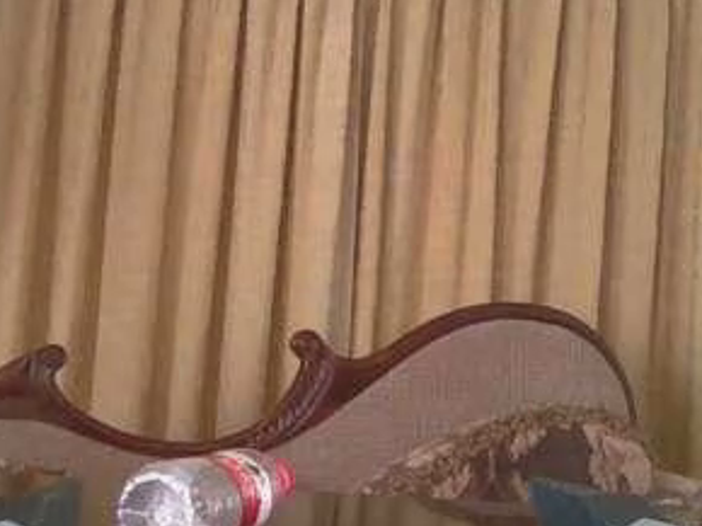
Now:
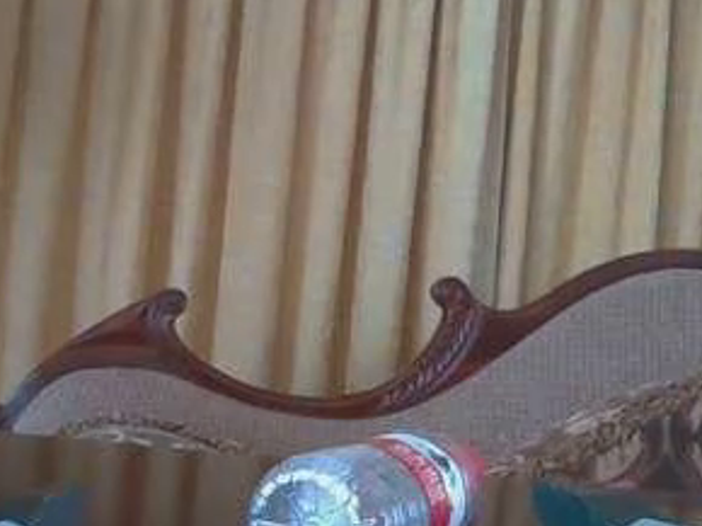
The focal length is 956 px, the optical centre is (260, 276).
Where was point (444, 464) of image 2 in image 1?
[256, 471]
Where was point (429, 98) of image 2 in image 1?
[289, 167]
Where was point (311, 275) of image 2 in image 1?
[182, 330]
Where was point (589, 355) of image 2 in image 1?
[428, 397]
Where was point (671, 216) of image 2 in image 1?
[503, 273]
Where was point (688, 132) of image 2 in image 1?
[517, 197]
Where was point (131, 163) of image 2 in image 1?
[12, 227]
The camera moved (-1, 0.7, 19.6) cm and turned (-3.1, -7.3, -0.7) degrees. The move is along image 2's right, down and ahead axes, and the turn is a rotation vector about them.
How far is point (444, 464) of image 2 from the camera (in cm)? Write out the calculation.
Match in image 1: (256, 471)
Lens distortion: small
Corrected for the turn = (256, 471) rotated by (3.1, 7.3, 0.7) degrees = (376, 420)
Shift in x = 376 - 444 = -68 px
Pixels from centre = 376 - 260 = 116 px
Depth = (focal length * move right - pixels from centre * move ahead) / shift = (956 * (-1) - 116 * 19.6) / (-68) = (-956 - 2273.6) / (-68) = -3229.6 / (-68) = 47.5 cm
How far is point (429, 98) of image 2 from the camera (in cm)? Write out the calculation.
Match in image 1: (289, 167)
Lens distortion: small
Corrected for the turn = (289, 167) rotated by (3.1, 7.3, 0.7) degrees = (414, 114)
Shift in y = 114 - 98 = 16 px
Pixels from centre = 114 - 276 = -162 px
Depth = (focal length * move down - pixels from centre * move ahead) / shift = (956 * 0.7 - (-162) * 19.6) / 16 = (669.2 - (-3175.2)) / 16 = 3844.4 / 16 = 240.3 cm
